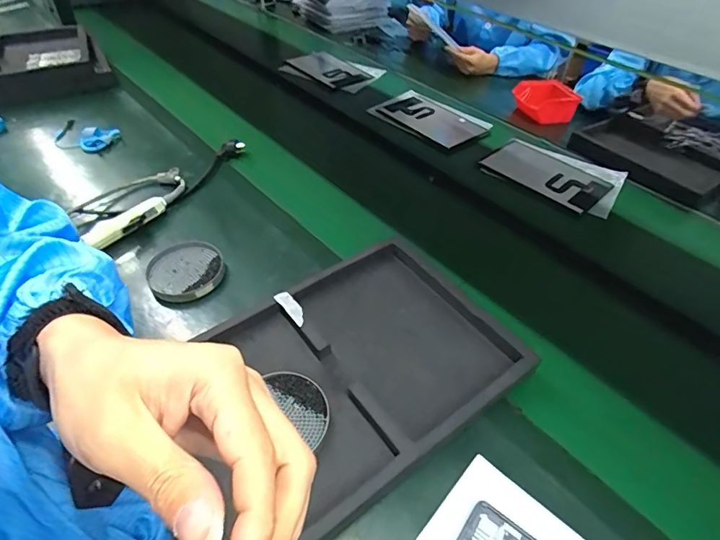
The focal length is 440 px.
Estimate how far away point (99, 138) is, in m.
0.935
